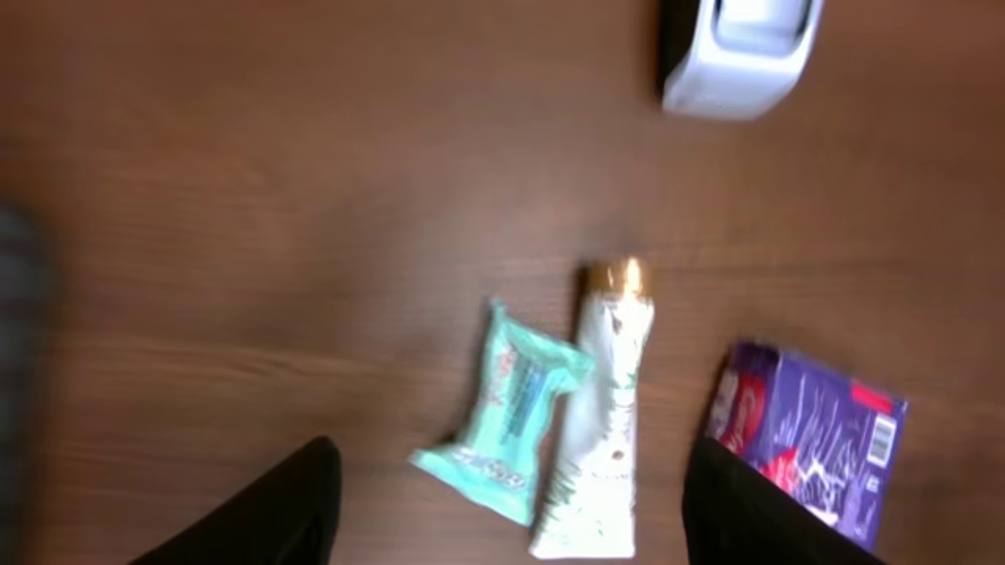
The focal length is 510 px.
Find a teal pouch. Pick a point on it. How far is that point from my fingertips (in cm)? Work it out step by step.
Where the fingertips would meet: pixel (500, 464), depth: about 9.5 cm
Teal pouch: pixel (536, 368), depth: about 34.8 cm
Forward = object depth - fingertip depth = 34.8 - 9.5 = 25.3 cm
Right of the fingertips: about 2.2 cm
Down from the fingertips: about 2.3 cm
Straight-line distance = sqrt(forward^2 + right^2 + down^2) = sqrt(25.3^2 + 2.2^2 + 2.3^2) = 25.5 cm
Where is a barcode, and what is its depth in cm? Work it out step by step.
Pixel: (884, 429)
Edge pixels: (876, 465), (887, 418)
Size in pixels = sqrt((887 - 876)^2 + (465 - 418)^2) = 48 px
True size: about 3.5 cm
Distance from the camera = focal length * true size / size in pixels = 510 * 3.5 / 48 = 37.2 cm
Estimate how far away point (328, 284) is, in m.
0.36
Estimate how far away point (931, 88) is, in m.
0.46
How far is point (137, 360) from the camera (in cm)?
33.7
